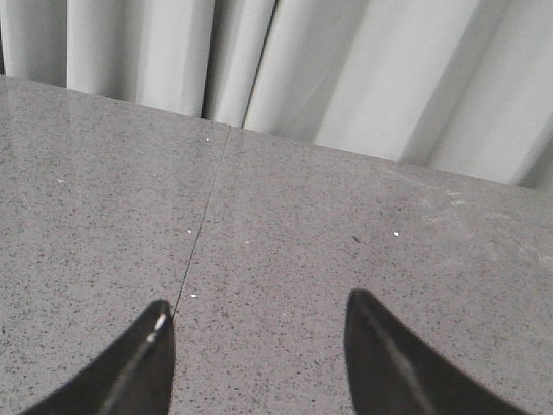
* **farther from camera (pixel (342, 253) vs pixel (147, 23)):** Pixel (147, 23)
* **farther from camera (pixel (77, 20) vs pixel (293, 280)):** Pixel (77, 20)
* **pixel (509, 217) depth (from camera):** 65.3 cm
